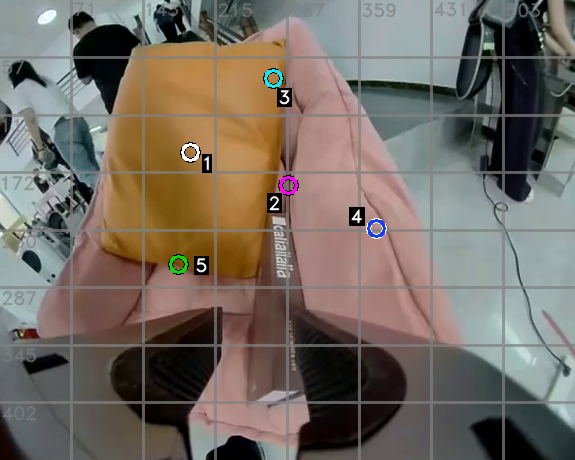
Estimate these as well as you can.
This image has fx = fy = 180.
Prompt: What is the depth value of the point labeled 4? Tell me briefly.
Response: Looks like 13.9 centimetres.

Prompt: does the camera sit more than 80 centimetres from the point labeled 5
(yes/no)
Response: no

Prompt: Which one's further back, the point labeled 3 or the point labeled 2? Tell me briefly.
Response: The point labeled 2, I'd say.

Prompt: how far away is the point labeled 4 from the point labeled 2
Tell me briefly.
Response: Just about 27.9 centimetres.

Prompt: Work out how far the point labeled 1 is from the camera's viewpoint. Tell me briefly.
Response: About 25.9 centimetres from the camera.

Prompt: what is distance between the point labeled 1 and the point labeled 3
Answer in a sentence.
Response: I'd say 20.2 centimetres.

